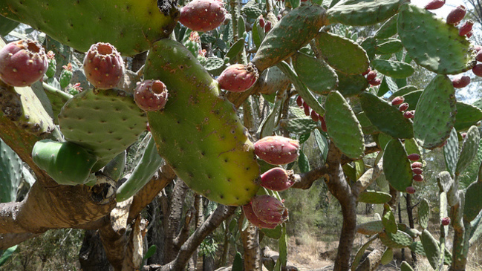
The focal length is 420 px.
Q1. Can I get the width of the cactus pad near <102, 122>?
[A] 44 mm
[B] 136 mm
[C] 239 mm
[D] 77 mm
A1. B

Q2. Please work out how wide the prickly pear fruit near <103, 65> is.
[A] 112 mm
[B] 52 mm
A2. B

Q3. width of the green cactus pad near <200, 128>?
[A] 137 mm
[B] 73 mm
A3. A

Q4. Estimate the physical length of the green cactus pad near <200, 128> from the picture.
[A] 140 mm
[B] 288 mm
A4. B

Q5. Please determine how far apart the cactus pad near <102, 122> and the green cactus pad near <200, 128> are.
[A] 357 mm
[B] 742 mm
[C] 83 mm
[D] 172 mm
A5. D

Q6. Distance of the cactus pad near <102, 122> from the lens?
[A] 700 mm
[B] 1505 mm
A6. A

